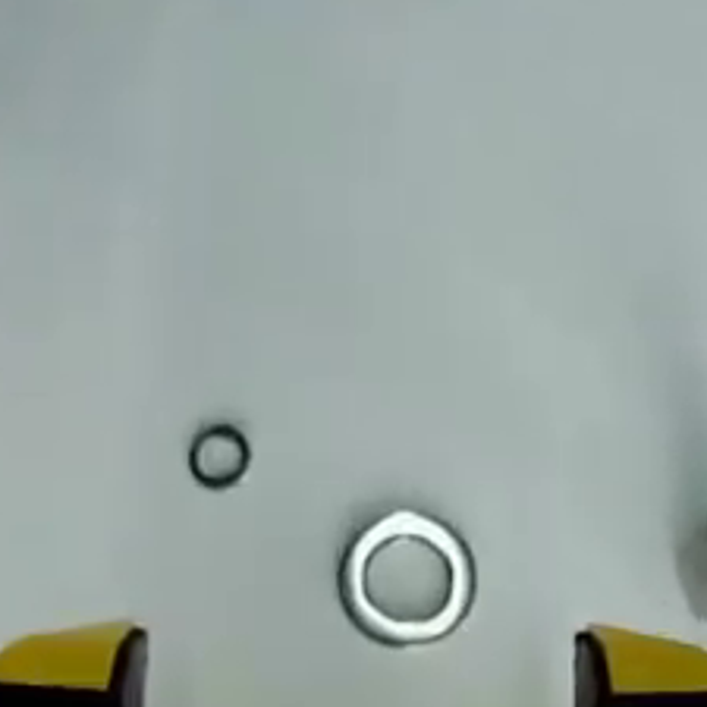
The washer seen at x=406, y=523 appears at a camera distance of 16.8 cm.
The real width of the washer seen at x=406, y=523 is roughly 3.4 cm.
